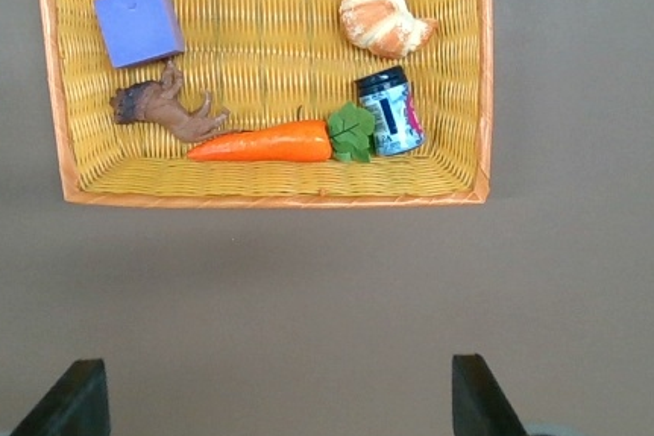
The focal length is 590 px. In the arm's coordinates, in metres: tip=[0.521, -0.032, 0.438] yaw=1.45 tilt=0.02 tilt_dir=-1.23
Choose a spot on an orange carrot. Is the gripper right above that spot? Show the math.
Orange carrot: pixel (298, 140)
Spot straight below the gripper: (313, 161)
Offset right in the image ≈ -0.015 m
Offset up in the image ≈ 0.020 m
Image right, in the arm's axes = (cos(yaw), sin(yaw)) = (cos(1.45), sin(1.45)) = (0.121, 0.993)
Image up, in the arm's axes = (-sin(yaw), cos(yaw)) = (-0.993, 0.121)
Move = offset right * image right + offset up * image up = -0.015 * (0.121, 0.993) + 0.020 * (-0.993, 0.121) = (-0.022, -0.012) m
New position = tip + move = (0.521, -0.032) + (-0.022, -0.012) = (0.499, -0.044) m
Distance to move = sqrt((-0.022)^2 + (-0.012)^2) = 0.025 m
Lined up (within 0.02 m)? 0.025 >= 0.02, so no
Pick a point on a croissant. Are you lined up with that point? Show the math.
Croissant: pixel (380, 23)
Spot straight below the gripper: (313, 161)
Offset right in the image ≈ 0.062 m
Offset up in the image ≈ 0.127 m
Image right, in the arm's axes = (cos(yaw), sin(yaw)) = (cos(1.45), sin(1.45)) = (0.121, 0.993)
Image up, in the arm's axes = (-sin(yaw), cos(yaw)) = (-0.993, 0.121)
Move = offset right * image right + offset up * image up = 0.062 * (0.121, 0.993) + 0.127 * (-0.993, 0.121) = (-0.119, 0.077) m
New position = tip + move = (0.521, -0.032) + (-0.119, 0.077) = (0.402, 0.045) m
Distance to move = sqrt((-0.119)^2 + 0.077^2) = 0.142 m
Lined up (within 0.02 m)? 0.142 >= 0.02, so no
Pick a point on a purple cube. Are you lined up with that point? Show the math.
Purple cube: pixel (137, 18)
Spot straight below the gripper: (313, 161)
Offset right in the image ≈ -0.150 m
Offset up in the image ≈ 0.132 m
Image right, in the arm's axes = (cos(yaw), sin(yaw)) = (cos(1.45), sin(1.45)) = (0.121, 0.993)
Image up, in the arm's axes = (-sin(yaw), cos(yaw)) = (-0.993, 0.121)
Move = offset right * image right + offset up * image up = -0.150 * (0.121, 0.993) + 0.132 * (-0.993, 0.121) = (-0.149, -0.133) m
New position = tip + move = (0.521, -0.032) + (-0.149, -0.133) = (0.372, -0.165) m
Distance to move = sqrt((-0.149)^2 + (-0.133)^2) = 0.200 m
Lined up (within 0.02 m)? 0.200 >= 0.02, so no
